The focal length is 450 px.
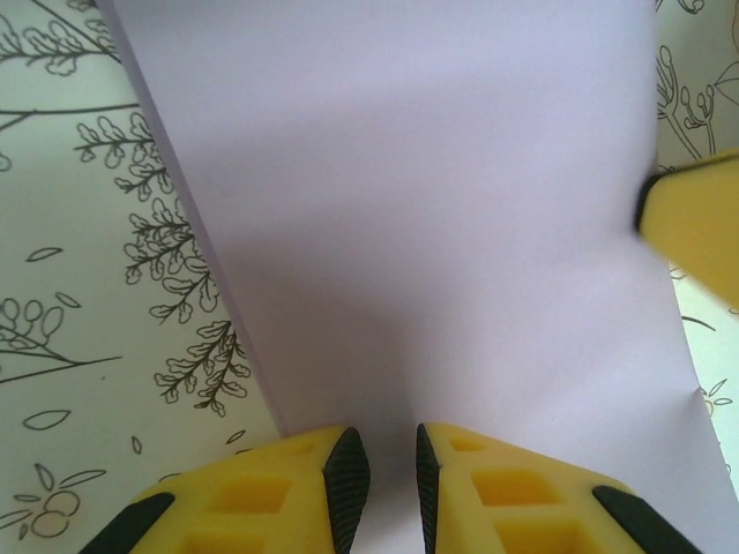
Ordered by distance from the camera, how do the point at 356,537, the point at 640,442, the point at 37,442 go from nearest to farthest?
1. the point at 37,442
2. the point at 356,537
3. the point at 640,442

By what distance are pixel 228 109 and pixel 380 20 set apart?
32 mm

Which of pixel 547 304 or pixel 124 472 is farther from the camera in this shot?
pixel 547 304

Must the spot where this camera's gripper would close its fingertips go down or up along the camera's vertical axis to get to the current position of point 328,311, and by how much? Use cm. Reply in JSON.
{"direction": "up", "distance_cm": 2.8}

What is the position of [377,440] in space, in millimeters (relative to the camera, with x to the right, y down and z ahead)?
(1, 34, 93)

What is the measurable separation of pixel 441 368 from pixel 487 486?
0.095 ft

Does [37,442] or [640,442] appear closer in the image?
[37,442]

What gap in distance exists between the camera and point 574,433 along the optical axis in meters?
0.107

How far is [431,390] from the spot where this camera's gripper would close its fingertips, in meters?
0.015

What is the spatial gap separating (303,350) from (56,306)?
0.135 feet

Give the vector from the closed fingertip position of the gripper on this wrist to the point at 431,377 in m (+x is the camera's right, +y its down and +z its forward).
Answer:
(0.010, -0.013, 0.000)

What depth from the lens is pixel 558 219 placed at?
9.7 centimetres

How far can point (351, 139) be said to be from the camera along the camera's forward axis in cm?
8.1

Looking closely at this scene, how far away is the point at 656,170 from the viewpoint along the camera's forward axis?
0.343 feet

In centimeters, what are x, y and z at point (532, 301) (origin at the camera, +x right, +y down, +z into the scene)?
(3.5, 0.5, 9.8)

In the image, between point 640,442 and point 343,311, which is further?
point 640,442

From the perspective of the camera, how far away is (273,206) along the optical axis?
3.13 inches

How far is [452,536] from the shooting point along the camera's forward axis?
0.199 feet

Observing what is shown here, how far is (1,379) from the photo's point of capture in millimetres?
71

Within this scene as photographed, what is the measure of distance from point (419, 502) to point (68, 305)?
2.99 inches

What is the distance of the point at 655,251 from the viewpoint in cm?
10.7

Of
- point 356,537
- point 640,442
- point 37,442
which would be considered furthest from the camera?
point 640,442

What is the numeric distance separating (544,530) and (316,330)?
4.8 cm

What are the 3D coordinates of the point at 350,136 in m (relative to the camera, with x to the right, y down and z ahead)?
(-0.004, -0.026, 0.081)

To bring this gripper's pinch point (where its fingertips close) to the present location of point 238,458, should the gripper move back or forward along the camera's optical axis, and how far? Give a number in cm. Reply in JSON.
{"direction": "back", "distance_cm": 2.0}

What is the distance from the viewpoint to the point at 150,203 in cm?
7.4
